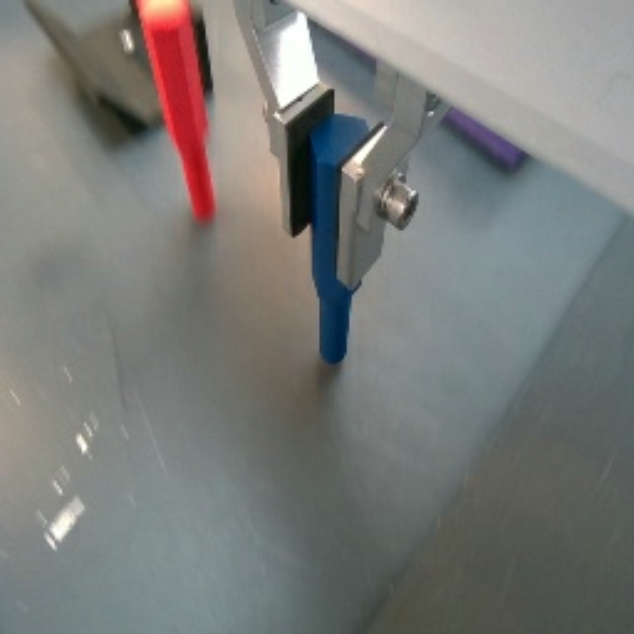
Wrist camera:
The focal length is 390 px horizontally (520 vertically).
is the spot at [444, 414] more distant from the lens than the spot at [132, 206]
A. No
B. Yes
=> A
is the spot at [350, 258] more distant from the lens than the spot at [427, 395]
A. Yes
B. No
=> B
is the spot at [380, 293] more distant from the lens than the spot at [382, 541]
A. Yes
B. No
=> A
Guess how far the spot at [30, 243] is from the lens.
A. 51.6 cm
B. 24.0 cm
=> B
Report the point-to-point distance between the spot at [132, 206] and the spot at [444, 414].
A. 15.3 cm
B. 21.8 cm
C. 10.8 cm
D. 30.9 cm
=> B
